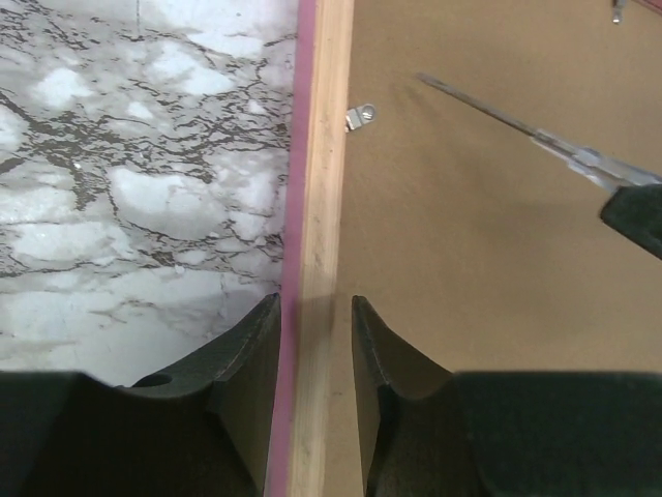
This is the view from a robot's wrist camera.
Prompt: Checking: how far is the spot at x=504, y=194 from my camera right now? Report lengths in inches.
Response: 8.1

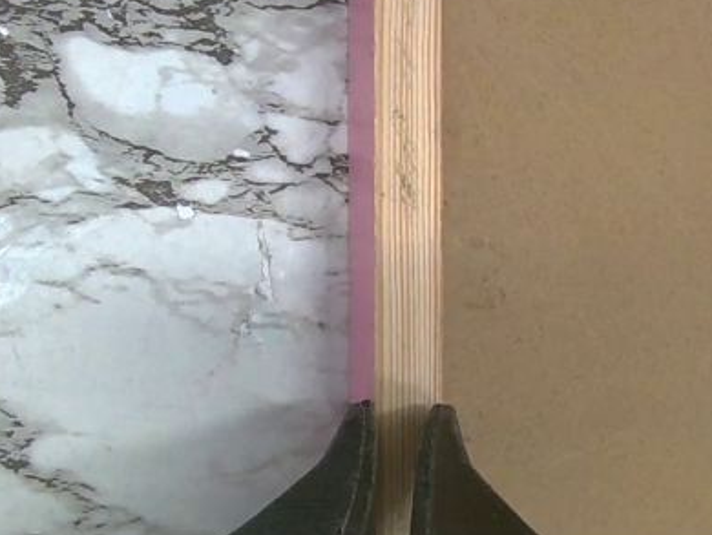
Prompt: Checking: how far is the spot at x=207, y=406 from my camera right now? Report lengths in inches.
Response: 6.1

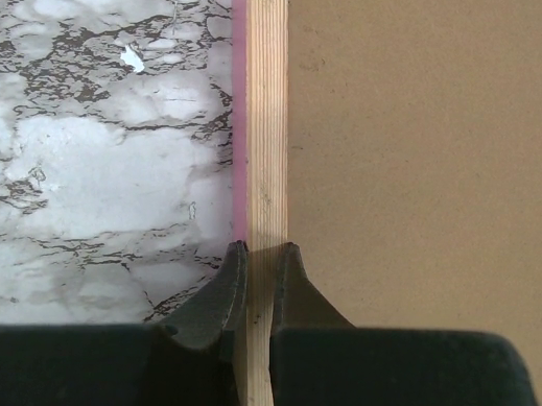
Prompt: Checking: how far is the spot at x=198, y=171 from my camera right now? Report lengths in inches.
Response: 6.1

